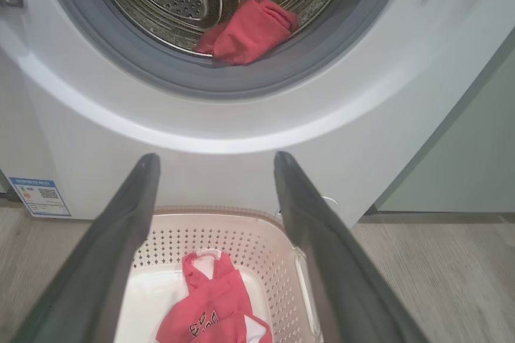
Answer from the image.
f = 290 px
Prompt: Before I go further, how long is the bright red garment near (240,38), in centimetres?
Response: around 10.1 centimetres

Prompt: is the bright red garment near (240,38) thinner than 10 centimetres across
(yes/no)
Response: yes

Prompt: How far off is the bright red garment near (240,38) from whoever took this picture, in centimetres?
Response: The camera is 36.8 centimetres from the bright red garment near (240,38).

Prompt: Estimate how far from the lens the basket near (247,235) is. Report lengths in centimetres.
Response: That's 46.9 centimetres.

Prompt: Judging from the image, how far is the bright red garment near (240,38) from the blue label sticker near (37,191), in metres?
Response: Roughly 0.410 metres.

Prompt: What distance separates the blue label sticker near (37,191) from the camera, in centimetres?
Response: Looks like 47.6 centimetres.

